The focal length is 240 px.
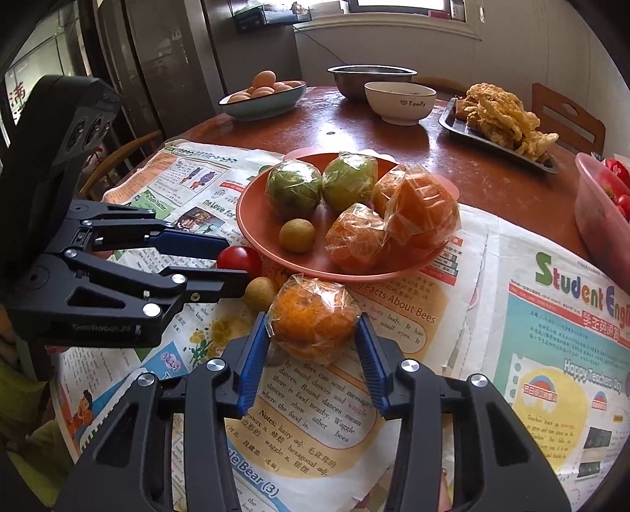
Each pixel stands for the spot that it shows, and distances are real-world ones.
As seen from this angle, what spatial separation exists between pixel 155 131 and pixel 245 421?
1343 millimetres

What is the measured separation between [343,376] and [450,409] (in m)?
0.06

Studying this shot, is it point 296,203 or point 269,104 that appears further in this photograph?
point 269,104

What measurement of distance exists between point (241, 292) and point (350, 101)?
0.46 meters

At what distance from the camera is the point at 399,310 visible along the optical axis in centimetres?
13.0

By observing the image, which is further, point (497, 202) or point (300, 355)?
point (497, 202)

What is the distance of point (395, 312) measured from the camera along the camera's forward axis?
0.13 metres

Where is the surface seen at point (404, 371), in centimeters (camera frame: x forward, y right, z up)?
(7.1, 3.1, -3.8)

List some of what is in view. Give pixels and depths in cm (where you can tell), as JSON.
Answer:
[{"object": "window", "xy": [403, 7]}, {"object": "white bowl", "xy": [399, 102], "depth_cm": 26.0}, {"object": "steel mixing bowl", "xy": [369, 79], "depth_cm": 32.9}, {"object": "tall steel refrigerator", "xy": [165, 67]}, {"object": "round wooden table", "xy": [492, 177], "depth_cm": 20.6}]

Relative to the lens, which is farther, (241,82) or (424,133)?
(241,82)

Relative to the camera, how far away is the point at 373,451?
84 mm

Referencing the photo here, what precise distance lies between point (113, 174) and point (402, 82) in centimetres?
178.9

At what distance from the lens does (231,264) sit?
5.56 inches

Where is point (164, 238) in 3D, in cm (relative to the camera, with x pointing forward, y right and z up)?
(13.6, -9.6, 1.4)

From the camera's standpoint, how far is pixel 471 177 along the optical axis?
0.21 meters

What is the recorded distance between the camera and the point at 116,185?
34.9cm

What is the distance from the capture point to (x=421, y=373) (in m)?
0.07

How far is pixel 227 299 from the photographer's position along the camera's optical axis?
0.15m
